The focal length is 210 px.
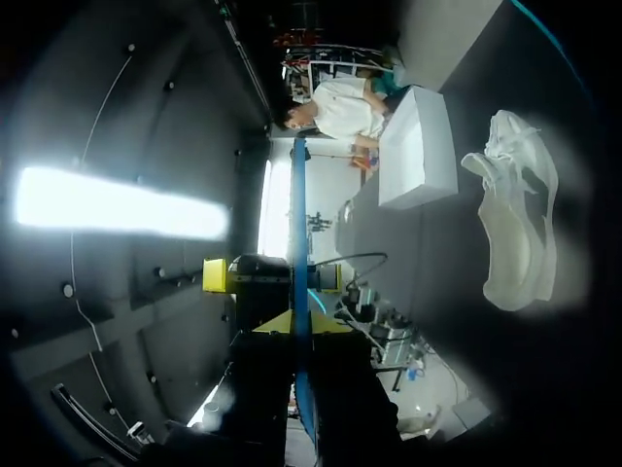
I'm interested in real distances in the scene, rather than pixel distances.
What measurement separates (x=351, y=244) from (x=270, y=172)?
3375mm

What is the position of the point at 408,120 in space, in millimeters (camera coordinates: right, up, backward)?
(324, 359, -503)

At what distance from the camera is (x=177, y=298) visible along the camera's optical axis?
2.42m

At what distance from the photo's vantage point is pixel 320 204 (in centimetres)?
456.9

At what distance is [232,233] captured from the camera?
4.45 metres

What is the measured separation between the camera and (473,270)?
30.1 cm

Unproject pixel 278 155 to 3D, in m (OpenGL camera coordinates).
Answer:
(-0.631, 1.969, -4.719)

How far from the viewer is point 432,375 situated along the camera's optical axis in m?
1.18

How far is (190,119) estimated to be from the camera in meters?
2.34

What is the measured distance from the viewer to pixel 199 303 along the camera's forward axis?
320.1cm

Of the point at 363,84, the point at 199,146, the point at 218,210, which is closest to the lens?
the point at 363,84

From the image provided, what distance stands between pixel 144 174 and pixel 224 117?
204.2cm

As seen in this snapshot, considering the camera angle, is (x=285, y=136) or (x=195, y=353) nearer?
(x=195, y=353)

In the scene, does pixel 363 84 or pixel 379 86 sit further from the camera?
pixel 379 86

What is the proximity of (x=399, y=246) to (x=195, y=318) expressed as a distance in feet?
11.71

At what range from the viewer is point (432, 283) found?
46.3cm

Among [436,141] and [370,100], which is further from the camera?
[370,100]

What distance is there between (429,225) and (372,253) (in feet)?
2.13

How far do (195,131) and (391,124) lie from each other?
3.08 metres

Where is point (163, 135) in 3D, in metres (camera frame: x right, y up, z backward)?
(-1.822, 1.300, -1.968)

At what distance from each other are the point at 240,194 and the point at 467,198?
460.7 cm

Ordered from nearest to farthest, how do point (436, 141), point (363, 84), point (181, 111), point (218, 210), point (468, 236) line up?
point (468, 236) < point (436, 141) < point (363, 84) < point (181, 111) < point (218, 210)

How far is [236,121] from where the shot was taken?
3.67 m
